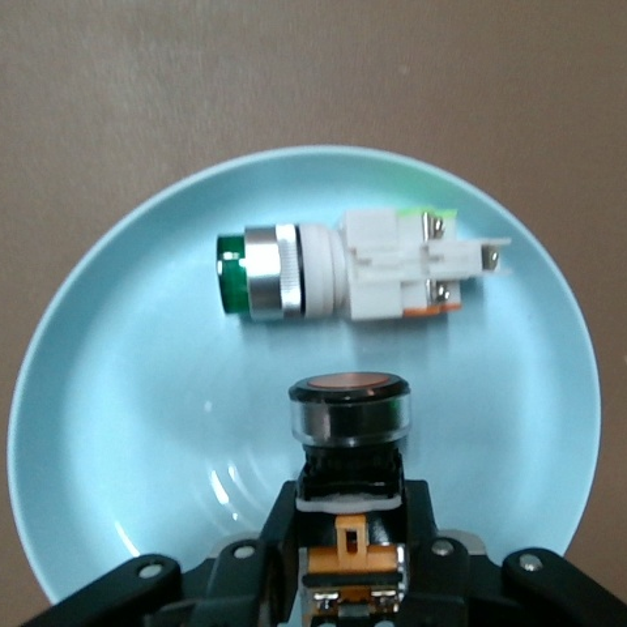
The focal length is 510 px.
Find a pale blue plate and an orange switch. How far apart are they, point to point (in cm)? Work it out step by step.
Pale blue plate: pixel (111, 393), depth ≈ 15.6 cm
Orange switch: pixel (352, 416), depth ≈ 13.7 cm
Gap in the image plane ≈ 7.6 cm
Depth gap = 15.6 - 13.7 = 1.9 cm
Distance = √(gap in the image plane² + depth gap²) = √(7.6² + 1.9²) = 7.8 cm
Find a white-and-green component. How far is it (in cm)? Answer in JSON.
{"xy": [359, 268], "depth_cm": 14.0}
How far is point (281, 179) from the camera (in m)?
0.154
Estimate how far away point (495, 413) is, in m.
0.186
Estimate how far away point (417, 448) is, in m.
0.181
